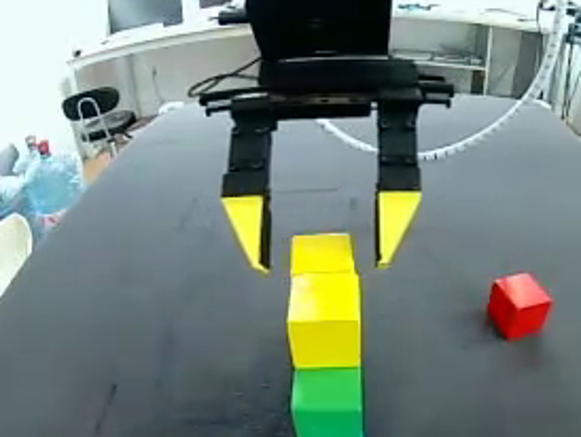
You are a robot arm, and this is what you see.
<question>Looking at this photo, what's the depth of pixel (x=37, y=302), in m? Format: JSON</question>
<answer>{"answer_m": 0.365}</answer>
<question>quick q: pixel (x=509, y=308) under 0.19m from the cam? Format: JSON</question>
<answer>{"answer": false}</answer>
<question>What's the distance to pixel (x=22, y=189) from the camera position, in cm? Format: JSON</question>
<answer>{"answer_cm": 179.3}</answer>
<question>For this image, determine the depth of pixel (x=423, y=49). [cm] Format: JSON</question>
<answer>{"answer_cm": 273.1}</answer>
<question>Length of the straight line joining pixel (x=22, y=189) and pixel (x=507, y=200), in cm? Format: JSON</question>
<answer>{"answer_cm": 200.5}</answer>
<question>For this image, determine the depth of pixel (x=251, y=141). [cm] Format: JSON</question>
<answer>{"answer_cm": 24.2}</answer>
